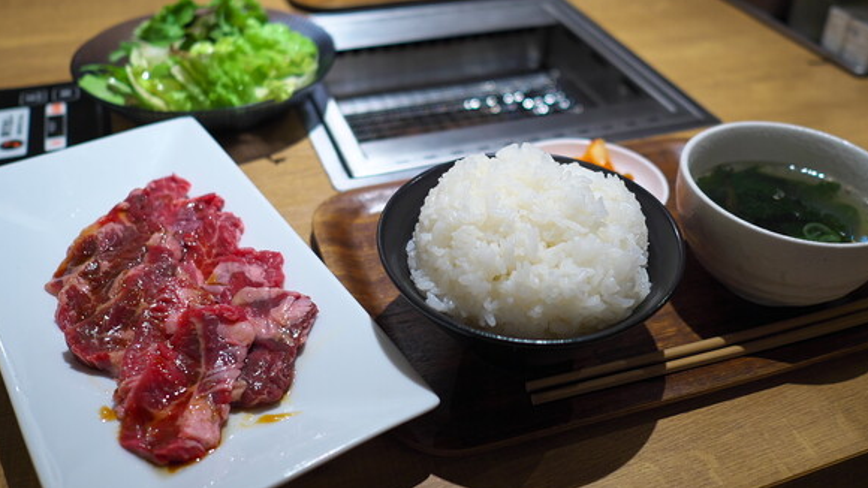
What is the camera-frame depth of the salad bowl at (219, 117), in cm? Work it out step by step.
Edges: (70, 74), (334, 57)
Actual span across the line of sight ≈ 19.0 cm
Span in pixels = sqrt((334 - 70)^2 + (74 - 57)^2) = 265 px
Focal length ≈ 730 px
Distance = focal length * actual span / span in pixels = 730 * 19.0 / 265 = 52.3 cm
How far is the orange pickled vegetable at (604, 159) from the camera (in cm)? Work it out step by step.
Edges: (578, 158), (634, 180)
Actual span across the line of sight ≈ 3.8 cm
Span in pixels = sqrt((634 - 578)^2 + (180 - 158)^2) = 60 px
Distance = focal length * actual span / span in pixels = 730 * 3.8 / 60 = 46.2 cm
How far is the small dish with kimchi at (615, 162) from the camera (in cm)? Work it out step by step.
Edges: (535, 142), (667, 201)
Actual span across the line of sight ≈ 9.5 cm
Span in pixels = sqrt((667 - 535)^2 + (201 - 142)^2) = 145 px
Distance = focal length * actual span / span in pixels = 730 * 9.5 / 145 = 47.8 cm
